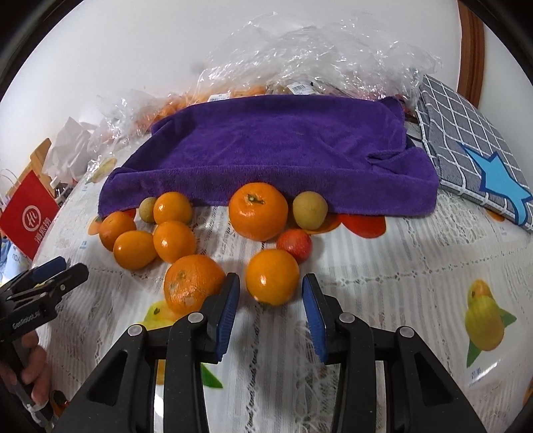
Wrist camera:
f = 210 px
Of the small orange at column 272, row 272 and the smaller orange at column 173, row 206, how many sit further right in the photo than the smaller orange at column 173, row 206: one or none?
one
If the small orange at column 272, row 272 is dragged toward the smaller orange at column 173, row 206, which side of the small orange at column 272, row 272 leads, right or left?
left
